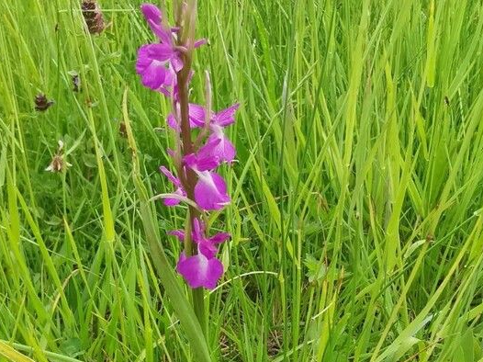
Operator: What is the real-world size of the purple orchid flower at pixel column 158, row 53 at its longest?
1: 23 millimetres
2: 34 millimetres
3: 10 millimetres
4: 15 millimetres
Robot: 2
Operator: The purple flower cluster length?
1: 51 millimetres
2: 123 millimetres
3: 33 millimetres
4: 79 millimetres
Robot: 2
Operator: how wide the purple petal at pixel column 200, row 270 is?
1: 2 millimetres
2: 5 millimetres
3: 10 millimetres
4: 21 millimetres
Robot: 4
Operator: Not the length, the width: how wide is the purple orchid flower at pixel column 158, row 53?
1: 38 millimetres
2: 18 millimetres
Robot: 2
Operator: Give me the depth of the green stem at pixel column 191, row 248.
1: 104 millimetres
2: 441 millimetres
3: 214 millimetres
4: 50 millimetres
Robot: 2
